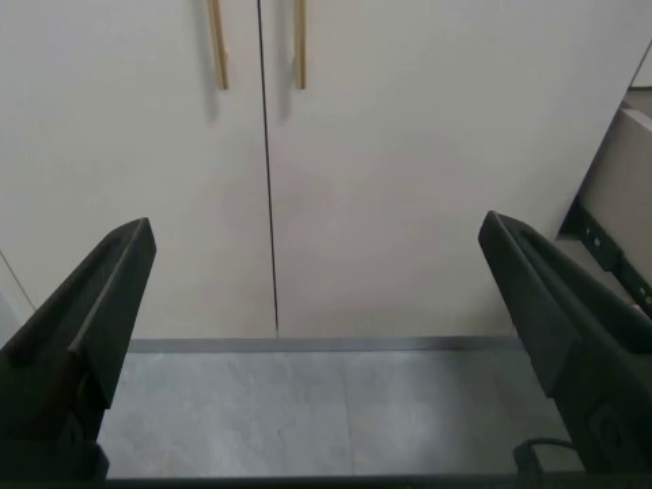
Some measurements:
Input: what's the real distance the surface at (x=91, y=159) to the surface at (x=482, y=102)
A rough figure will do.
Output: 18in
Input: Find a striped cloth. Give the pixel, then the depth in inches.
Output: not in view
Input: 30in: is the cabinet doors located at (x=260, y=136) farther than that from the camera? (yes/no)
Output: no
